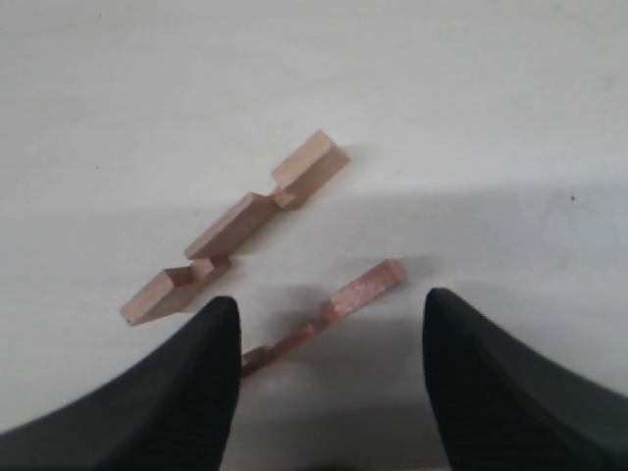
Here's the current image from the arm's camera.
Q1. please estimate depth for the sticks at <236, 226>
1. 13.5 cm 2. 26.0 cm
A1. 1

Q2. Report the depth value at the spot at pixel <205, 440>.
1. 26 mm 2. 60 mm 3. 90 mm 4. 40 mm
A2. 3

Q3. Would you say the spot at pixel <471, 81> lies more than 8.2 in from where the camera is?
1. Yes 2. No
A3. 2

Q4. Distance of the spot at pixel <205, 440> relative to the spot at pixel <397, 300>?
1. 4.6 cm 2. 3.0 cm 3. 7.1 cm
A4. 3

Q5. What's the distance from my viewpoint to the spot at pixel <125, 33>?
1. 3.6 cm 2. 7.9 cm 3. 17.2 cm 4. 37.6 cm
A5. 3

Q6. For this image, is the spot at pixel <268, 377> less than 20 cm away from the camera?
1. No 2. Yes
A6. 2

